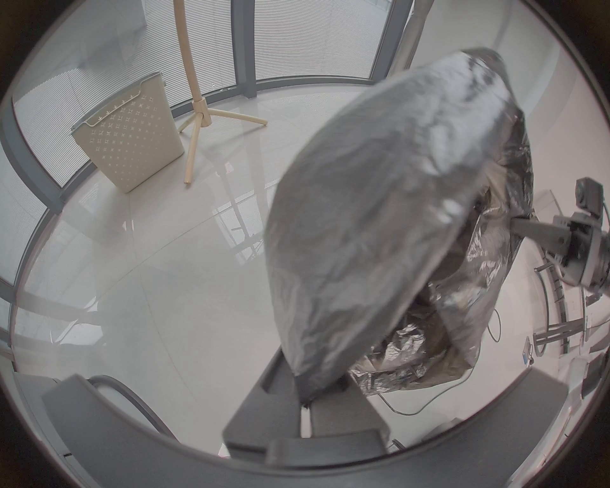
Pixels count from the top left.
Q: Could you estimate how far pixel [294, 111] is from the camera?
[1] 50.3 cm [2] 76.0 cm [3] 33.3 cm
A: 2
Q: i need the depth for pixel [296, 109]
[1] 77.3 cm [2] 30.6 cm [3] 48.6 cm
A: 1
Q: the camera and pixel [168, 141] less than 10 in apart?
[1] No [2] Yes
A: 1
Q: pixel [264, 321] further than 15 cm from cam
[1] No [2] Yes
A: 2
